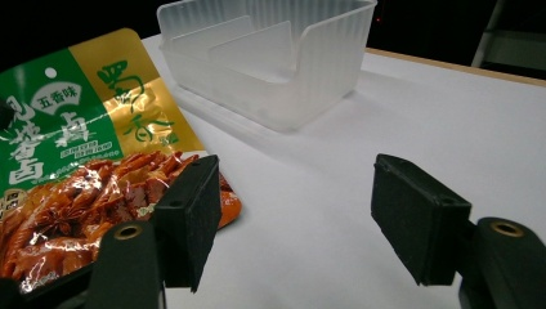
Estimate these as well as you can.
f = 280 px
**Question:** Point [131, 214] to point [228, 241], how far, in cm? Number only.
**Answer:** 6.9

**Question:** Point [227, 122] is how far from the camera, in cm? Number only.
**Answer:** 28.7

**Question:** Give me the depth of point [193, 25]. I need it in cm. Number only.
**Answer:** 37.0

